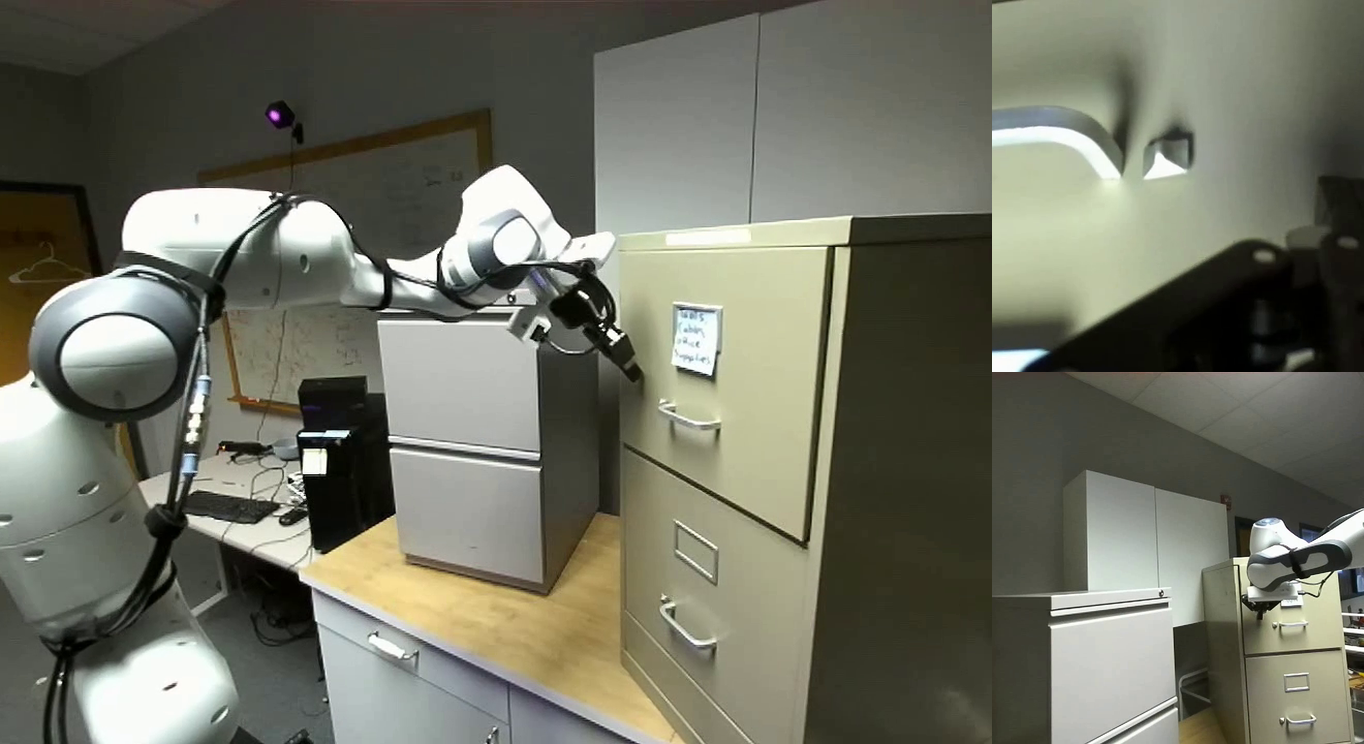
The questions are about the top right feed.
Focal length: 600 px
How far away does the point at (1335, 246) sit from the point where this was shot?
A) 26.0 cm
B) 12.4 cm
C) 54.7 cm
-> B)
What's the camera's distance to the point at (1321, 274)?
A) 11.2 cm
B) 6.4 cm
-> A)
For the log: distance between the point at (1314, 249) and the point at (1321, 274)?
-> 1.9 cm
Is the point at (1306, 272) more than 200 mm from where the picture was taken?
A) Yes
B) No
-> B)
